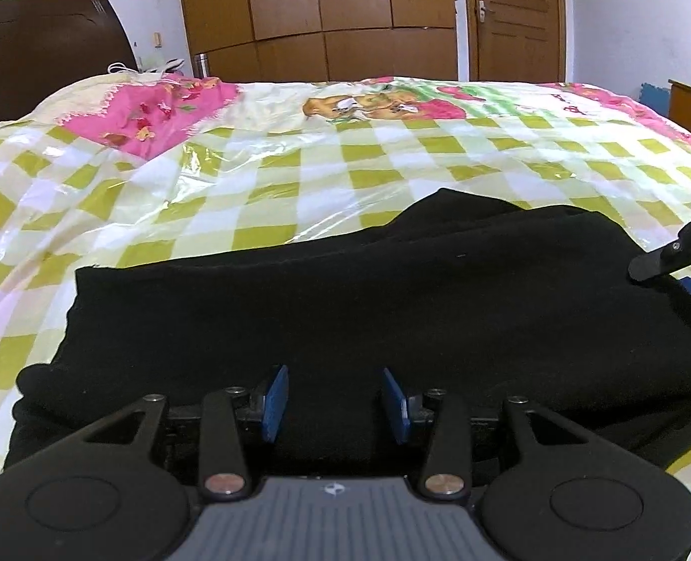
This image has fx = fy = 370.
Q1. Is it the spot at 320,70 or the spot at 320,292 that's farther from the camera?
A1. The spot at 320,70

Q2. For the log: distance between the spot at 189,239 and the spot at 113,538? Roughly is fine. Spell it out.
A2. Two hundred ninety-nine millimetres

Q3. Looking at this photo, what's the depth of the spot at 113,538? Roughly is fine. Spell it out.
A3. Thirty-nine millimetres

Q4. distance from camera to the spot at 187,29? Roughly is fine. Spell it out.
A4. One thousand seven hundred eighty-nine millimetres

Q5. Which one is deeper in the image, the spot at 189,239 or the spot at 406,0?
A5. The spot at 406,0

